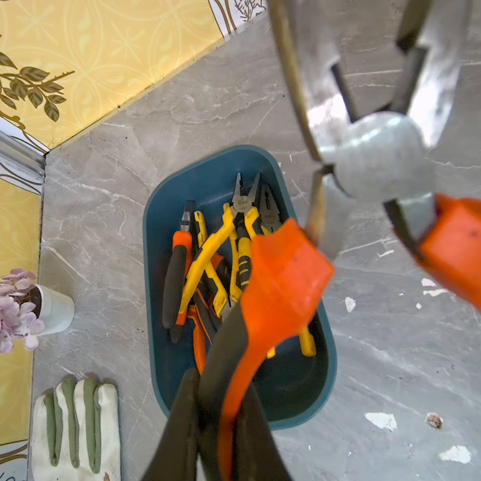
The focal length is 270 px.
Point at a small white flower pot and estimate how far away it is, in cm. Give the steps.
Pixel: (57, 304)
Edge pixels: (39, 310), (74, 308)
Size in the image = √((74 − 39)² + (310 − 308)²) = 35 px
Real size ≈ 5.1 cm
Distance from the camera = focal length × real size ÷ size in the image = 270 × 5.1 ÷ 35 = 39.3 cm
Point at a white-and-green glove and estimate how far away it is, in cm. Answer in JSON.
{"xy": [76, 435], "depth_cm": 33.2}
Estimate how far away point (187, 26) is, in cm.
45.2
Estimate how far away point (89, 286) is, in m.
0.41
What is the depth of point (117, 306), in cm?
37.7
